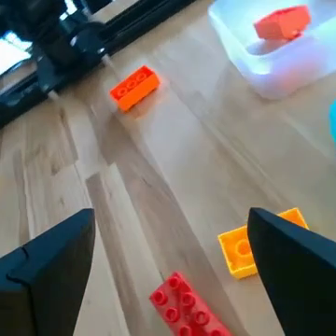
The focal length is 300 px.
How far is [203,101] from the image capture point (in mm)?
372

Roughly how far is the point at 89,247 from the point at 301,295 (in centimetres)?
6.2

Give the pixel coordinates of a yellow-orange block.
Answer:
(247, 246)

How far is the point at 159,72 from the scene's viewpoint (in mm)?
434

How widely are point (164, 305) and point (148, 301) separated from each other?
0.031m

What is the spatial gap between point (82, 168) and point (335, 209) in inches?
10.94

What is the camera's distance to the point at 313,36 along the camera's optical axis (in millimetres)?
284

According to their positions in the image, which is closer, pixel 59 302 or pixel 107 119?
pixel 59 302

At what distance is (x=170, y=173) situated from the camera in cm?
32.9

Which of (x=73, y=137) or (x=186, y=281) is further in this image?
(x=73, y=137)

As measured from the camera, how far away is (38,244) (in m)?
0.074

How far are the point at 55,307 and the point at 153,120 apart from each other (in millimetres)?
327

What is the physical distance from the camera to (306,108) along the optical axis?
0.314 meters

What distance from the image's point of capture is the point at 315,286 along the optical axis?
0.073m

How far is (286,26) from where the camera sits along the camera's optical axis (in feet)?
1.105

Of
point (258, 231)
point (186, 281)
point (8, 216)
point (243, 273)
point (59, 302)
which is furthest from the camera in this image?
point (8, 216)

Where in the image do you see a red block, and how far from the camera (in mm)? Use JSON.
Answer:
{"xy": [186, 303], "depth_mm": 226}

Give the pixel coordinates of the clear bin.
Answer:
(289, 69)

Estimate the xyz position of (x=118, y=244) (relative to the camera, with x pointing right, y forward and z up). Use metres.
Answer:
(-0.051, 0.302, -0.077)

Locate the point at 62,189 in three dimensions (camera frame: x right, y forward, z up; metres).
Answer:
(-0.133, 0.374, -0.026)
